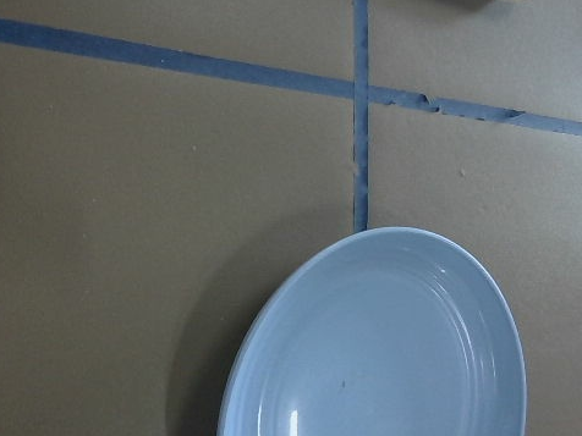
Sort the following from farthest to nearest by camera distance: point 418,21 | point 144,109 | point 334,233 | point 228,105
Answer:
point 418,21
point 334,233
point 228,105
point 144,109

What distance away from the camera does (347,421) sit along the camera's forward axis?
0.990 feet

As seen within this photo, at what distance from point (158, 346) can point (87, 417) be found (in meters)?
0.040

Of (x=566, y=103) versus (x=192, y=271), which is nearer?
(x=192, y=271)

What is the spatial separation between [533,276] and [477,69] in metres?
0.146

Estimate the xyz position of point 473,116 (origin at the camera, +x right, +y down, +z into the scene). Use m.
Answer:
(0.117, -0.065, 0.362)

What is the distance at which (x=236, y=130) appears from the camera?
0.278 meters

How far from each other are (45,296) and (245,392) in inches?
3.79

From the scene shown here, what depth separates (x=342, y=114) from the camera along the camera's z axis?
12.22 inches

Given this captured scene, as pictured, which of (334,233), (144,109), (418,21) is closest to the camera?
(144,109)

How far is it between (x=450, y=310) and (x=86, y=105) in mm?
231

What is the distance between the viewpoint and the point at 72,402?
23.8cm

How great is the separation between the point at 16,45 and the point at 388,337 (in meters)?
0.231

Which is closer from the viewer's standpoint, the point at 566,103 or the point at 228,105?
the point at 228,105

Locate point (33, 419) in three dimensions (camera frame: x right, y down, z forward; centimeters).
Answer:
(-10.3, 8.1, 23.0)

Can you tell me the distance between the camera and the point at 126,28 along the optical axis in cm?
25.1

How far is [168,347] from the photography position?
0.258m

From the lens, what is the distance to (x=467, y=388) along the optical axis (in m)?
0.346

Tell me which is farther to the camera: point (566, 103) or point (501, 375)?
point (566, 103)

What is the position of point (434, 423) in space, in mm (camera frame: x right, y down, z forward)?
(84, 120, 333)

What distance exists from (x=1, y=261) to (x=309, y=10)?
0.193 meters

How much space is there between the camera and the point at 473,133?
36.2 cm

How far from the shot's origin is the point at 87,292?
9.50 inches
